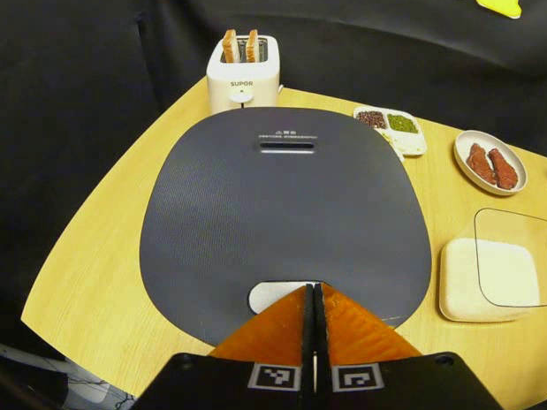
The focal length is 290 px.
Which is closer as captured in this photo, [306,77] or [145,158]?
[145,158]

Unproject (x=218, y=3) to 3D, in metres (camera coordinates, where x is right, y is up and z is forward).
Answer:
(-0.166, 0.552, 0.522)

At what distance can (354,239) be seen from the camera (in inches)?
6.87

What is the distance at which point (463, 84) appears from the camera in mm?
538

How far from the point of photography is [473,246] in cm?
30.3

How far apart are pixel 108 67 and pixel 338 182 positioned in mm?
773

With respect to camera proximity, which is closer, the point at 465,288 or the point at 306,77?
the point at 465,288

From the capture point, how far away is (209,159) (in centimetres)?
21.0

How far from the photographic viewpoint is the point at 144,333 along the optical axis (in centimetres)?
30.0

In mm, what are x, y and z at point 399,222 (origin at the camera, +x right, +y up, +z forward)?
(85, -15, 178)

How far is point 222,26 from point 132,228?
22.96 inches

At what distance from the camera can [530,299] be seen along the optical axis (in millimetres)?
257

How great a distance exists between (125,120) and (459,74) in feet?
3.189

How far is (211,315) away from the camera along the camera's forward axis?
0.154m

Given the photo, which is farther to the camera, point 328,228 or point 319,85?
point 319,85

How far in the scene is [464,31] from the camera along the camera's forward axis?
0.429m

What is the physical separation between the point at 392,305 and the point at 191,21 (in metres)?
0.817

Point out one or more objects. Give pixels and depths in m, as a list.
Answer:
- white button (270, 292): 0.159 m
- white toaster (242, 73): 0.373 m
- divided snack dish (391, 127): 0.512 m
